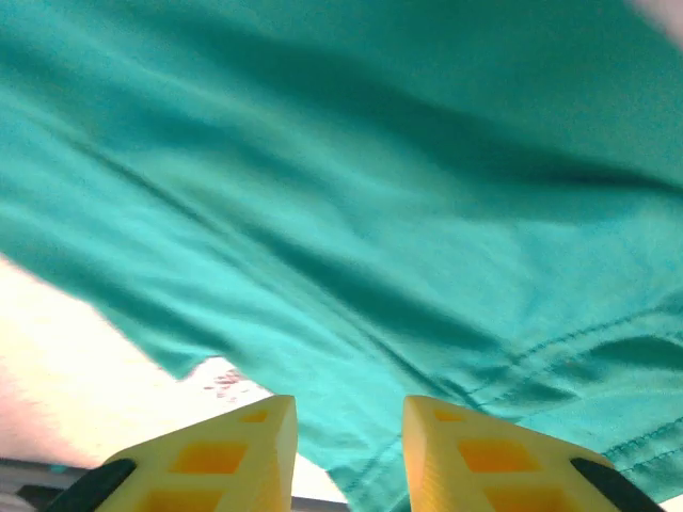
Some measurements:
Q1. What distance separates point x=172, y=184 from the camera?
A. 5.5 inches B. 10.8 inches C. 2.8 inches D. 21.1 inches
A1. A

Q2. Tell me the distance from the viewpoint to the cloth seen at x=374, y=160.
A. 4.5 inches B. 2.1 inches
A2. A

Q3. Can you tell me whether point x=78, y=266 or point x=16, y=68 is closer to the camera?
A. point x=16, y=68 B. point x=78, y=266
A3. A

Q4. What's the distance from my viewpoint to point x=74, y=396?
A. 1.3 inches B. 2.6 inches C. 5.3 inches D. 10.8 inches
A4. D

Q5. Judging from the image, how far is the cloth seen at x=374, y=160 from point x=78, y=266?
A. 5.8 inches B. 9.9 inches C. 2.0 inches D. 3.4 inches
A5. A

